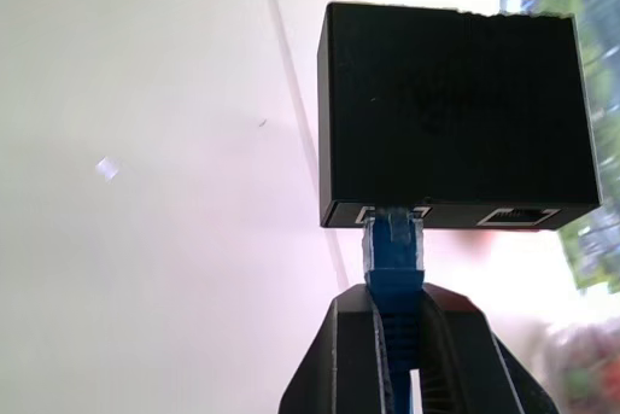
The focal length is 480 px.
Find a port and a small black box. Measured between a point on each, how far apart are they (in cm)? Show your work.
Port: at (506, 216), depth: about 10.0 cm
Small black box: at (455, 111), depth: about 9.5 cm
Difference in the image plane: about 2.4 cm
Depth difference = 10.0 - 9.5 = 0.5 cm
Distance = sqrt(difference in the image plane^2 + depth difference^2) = sqrt(2.4^2 + 0.5^2) = 2.5 cm
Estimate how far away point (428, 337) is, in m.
0.08
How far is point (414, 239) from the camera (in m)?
0.10
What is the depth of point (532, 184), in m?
0.09
